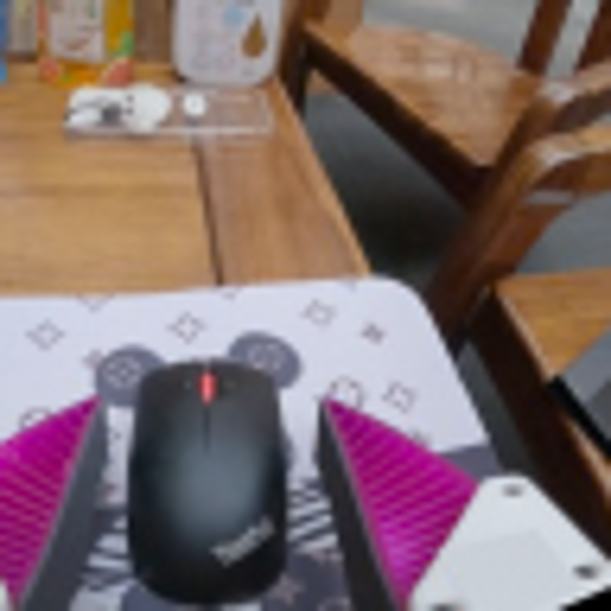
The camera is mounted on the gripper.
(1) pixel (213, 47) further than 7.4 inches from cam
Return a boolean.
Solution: True
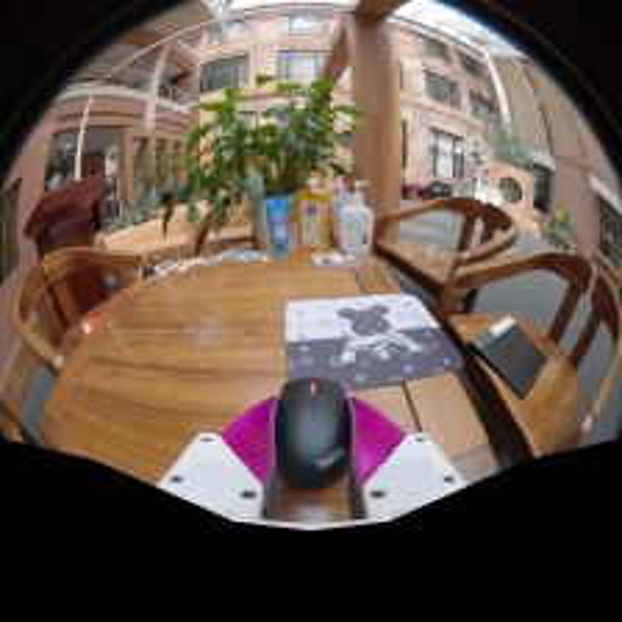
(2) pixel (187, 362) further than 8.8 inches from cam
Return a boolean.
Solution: True
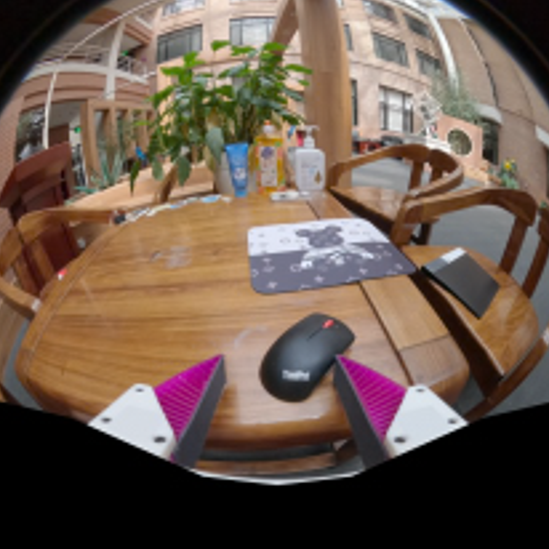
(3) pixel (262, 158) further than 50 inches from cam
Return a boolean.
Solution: False
